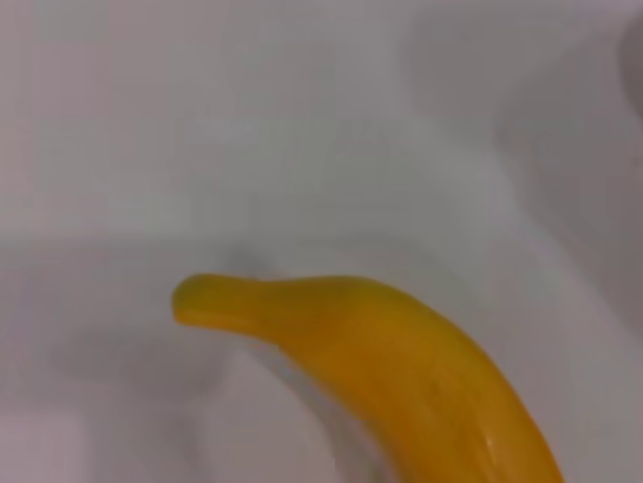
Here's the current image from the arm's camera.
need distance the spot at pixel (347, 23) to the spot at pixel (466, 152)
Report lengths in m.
around 0.058 m
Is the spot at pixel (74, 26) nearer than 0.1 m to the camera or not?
nope
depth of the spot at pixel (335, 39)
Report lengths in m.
around 0.235 m
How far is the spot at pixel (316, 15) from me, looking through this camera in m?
around 0.237 m
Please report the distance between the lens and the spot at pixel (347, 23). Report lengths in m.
around 0.237 m
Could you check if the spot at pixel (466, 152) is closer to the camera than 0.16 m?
nope
